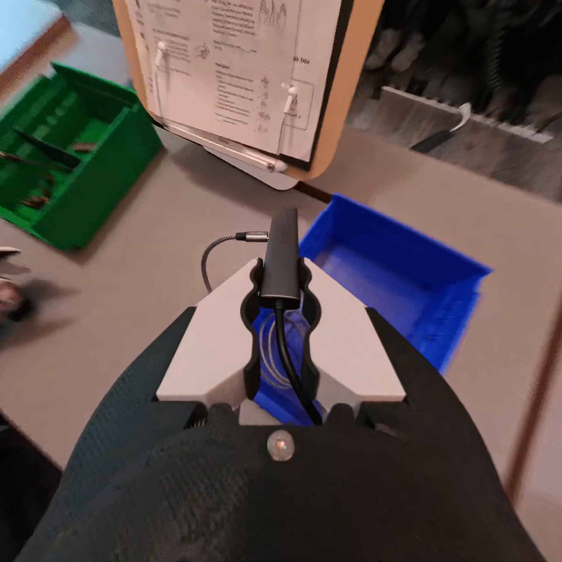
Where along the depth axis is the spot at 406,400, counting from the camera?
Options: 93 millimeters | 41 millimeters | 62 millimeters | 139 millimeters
62 millimeters

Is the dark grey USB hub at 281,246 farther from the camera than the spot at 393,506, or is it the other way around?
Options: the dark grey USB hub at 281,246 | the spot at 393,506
the dark grey USB hub at 281,246

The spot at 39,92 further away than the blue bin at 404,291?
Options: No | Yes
Yes

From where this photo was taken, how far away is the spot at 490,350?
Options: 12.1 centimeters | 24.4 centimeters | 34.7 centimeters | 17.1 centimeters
34.7 centimeters

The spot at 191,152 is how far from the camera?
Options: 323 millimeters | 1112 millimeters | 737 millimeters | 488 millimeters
488 millimeters

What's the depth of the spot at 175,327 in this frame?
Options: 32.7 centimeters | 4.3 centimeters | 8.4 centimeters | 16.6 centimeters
8.4 centimeters

